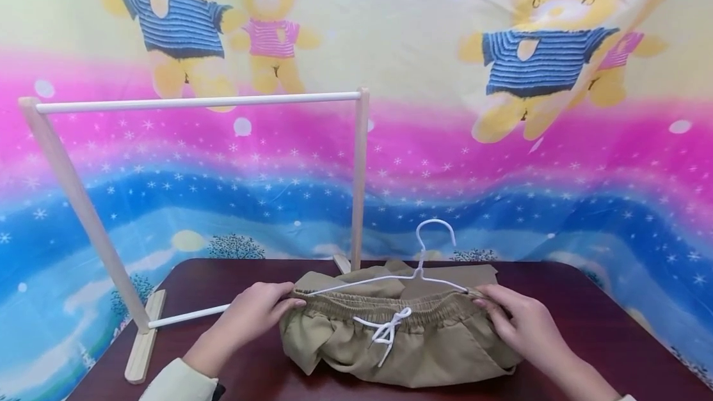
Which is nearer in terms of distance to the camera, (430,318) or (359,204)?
(430,318)

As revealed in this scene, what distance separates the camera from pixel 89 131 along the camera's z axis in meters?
0.48

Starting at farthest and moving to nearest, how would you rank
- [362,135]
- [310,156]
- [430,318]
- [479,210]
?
1. [479,210]
2. [310,156]
3. [362,135]
4. [430,318]

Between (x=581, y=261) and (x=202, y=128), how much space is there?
3.096 feet

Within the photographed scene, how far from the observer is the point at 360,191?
0.56 metres

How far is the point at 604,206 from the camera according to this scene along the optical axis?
0.72 m

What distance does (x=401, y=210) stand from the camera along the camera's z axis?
659 millimetres

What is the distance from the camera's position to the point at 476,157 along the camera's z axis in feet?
1.92

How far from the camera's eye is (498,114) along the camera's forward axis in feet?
1.75

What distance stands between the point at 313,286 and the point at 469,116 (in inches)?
17.69

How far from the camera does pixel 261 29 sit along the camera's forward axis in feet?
1.70

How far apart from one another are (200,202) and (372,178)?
0.40 m

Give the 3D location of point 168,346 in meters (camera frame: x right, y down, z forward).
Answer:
(-0.340, 0.296, 0.515)

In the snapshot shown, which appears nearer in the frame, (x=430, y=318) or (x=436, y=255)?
(x=430, y=318)

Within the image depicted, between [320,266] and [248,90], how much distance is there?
478 mm

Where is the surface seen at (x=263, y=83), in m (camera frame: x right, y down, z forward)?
(-0.178, -0.249, 0.571)

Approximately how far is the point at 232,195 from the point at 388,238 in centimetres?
37.4

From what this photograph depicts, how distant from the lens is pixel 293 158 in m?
0.65

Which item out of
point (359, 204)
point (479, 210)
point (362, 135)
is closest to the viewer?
point (362, 135)

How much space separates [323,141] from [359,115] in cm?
13.3

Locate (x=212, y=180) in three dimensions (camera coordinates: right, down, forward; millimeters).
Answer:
(-307, -47, 626)

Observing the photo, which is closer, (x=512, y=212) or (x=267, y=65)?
(x=267, y=65)

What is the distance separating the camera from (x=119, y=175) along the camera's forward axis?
542 millimetres
